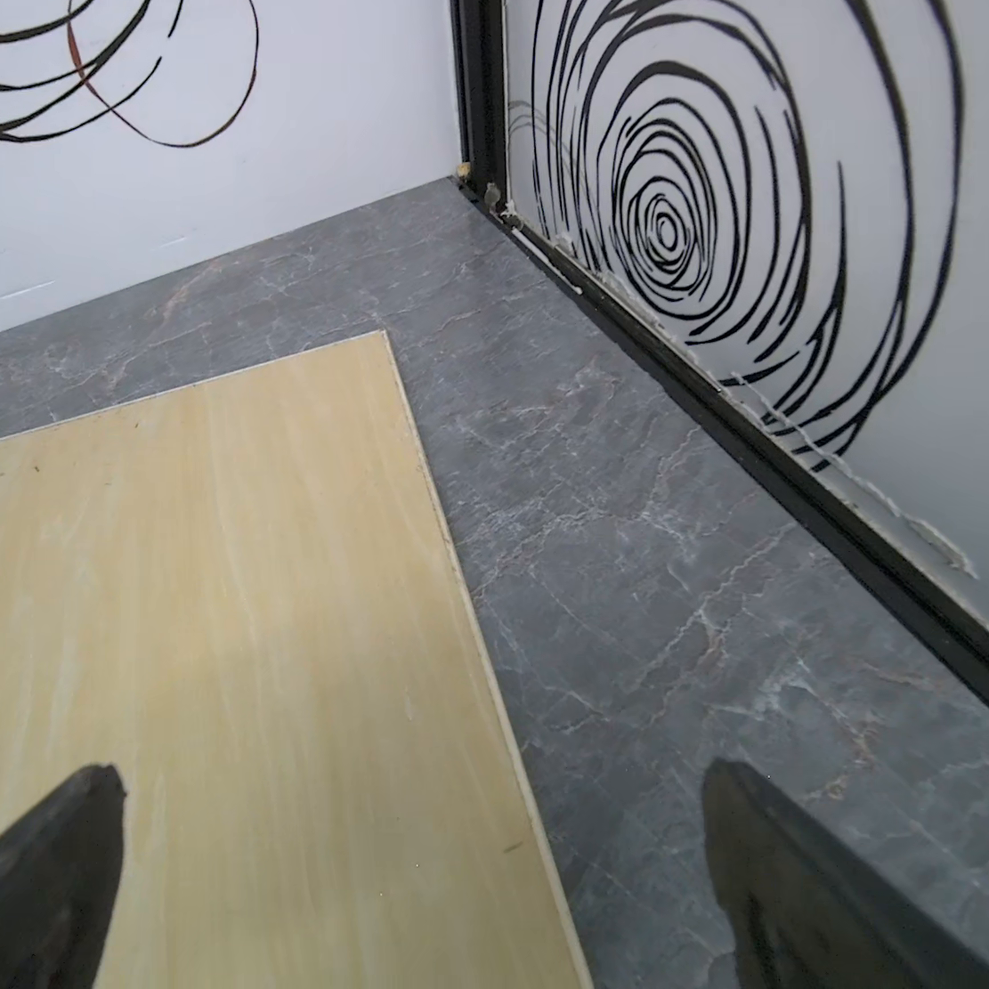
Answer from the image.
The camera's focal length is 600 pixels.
What distance lies between the large pale plywood board seen at [162, 586] and the tips of the gripper? Report lengths in mm. Number only.
196
